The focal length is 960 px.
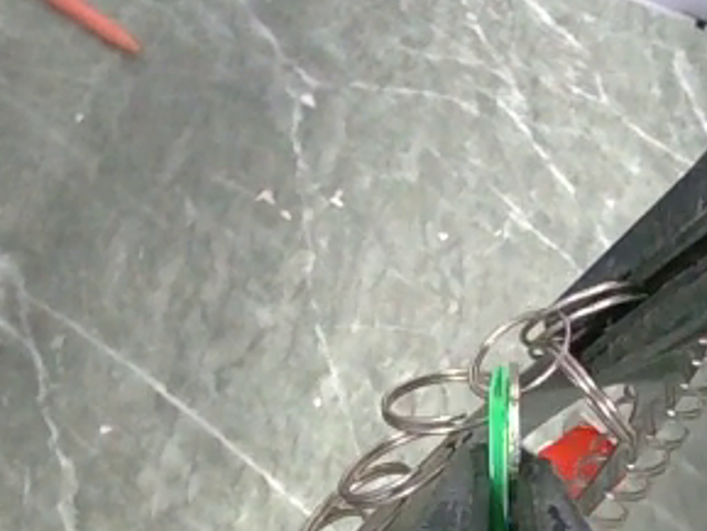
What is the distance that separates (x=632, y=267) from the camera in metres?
0.154

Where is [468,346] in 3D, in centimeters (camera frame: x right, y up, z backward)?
(6.8, -4.8, -56.1)

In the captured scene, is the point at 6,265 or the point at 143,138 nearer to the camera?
the point at 6,265

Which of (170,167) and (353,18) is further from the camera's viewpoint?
(353,18)

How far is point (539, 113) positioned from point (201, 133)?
222 millimetres

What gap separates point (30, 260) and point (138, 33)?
0.168m

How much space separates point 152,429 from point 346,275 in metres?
0.140

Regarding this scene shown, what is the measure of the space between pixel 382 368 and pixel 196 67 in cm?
22.6

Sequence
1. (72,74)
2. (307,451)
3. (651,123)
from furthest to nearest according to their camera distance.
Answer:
(651,123) > (72,74) > (307,451)

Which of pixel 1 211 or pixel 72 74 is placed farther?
pixel 72 74

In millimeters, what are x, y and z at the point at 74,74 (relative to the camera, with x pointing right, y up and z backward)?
(-161, 111, -612)

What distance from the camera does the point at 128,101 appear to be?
23.93 inches

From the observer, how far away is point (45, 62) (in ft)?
2.008

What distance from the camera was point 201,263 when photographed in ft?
1.848

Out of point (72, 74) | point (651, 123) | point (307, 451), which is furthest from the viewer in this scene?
point (651, 123)

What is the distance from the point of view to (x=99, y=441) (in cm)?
50.6

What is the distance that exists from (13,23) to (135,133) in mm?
102

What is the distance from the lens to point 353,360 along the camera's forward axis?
546 mm

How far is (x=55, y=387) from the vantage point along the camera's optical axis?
517 mm

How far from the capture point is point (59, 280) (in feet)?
1.793

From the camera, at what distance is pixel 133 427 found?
0.512m

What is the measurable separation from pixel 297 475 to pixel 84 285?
15.5 cm

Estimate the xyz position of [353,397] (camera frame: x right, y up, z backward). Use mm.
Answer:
(1, -74, -535)
